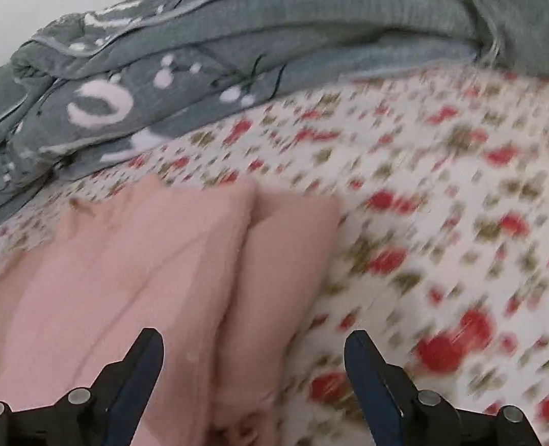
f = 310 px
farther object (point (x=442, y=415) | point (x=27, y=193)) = point (x=27, y=193)
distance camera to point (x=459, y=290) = 13.5 cm
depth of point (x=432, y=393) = 7.0 cm
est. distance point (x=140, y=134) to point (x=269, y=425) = 35.1 cm
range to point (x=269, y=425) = 11.6 cm
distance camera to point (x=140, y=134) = 35.5 cm
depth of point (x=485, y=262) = 13.9 cm
